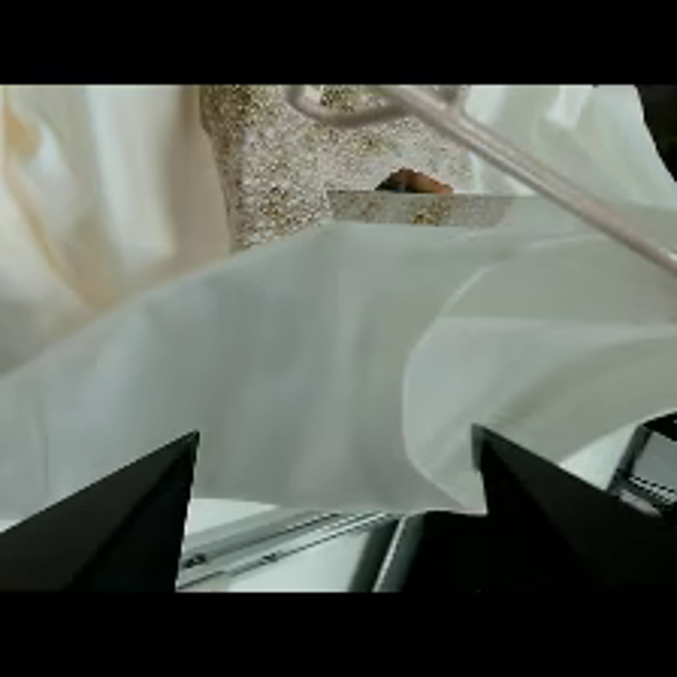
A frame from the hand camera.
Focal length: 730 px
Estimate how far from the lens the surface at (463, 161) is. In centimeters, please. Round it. 41 cm
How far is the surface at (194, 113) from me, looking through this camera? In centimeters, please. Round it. 29 cm
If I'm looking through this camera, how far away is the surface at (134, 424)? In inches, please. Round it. 13 in
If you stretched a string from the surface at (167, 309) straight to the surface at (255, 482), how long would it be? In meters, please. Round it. 0.11 m
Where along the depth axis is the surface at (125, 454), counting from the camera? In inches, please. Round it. 13 in
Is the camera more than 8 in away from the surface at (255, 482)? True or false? true
